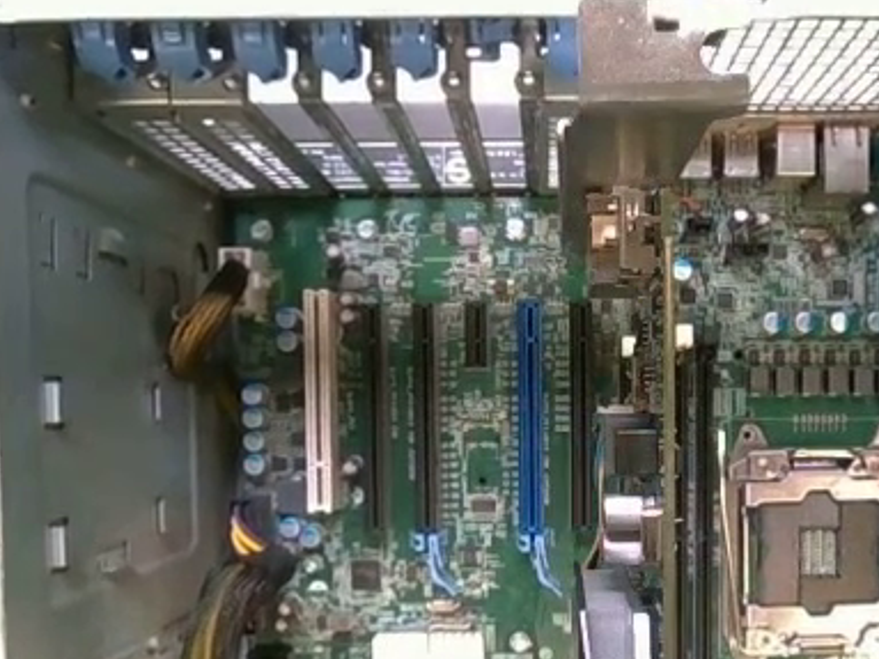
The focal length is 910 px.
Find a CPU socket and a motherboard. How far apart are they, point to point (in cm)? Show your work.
CPU socket: at (813, 517), depth ≈ 36.1 cm
Motherboard: at (450, 382), depth ≈ 35.7 cm
Offset in the image plane ≈ 15.3 cm
Depth offset = 36.1 − 35.7 = 0.4 cm
Distance = √(offset in the image plane² + depth offset²) = √(15.3² + 0.4²) = 15.3 cm
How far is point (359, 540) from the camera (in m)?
0.362
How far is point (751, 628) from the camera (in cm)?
36.2
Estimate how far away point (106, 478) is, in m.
0.270
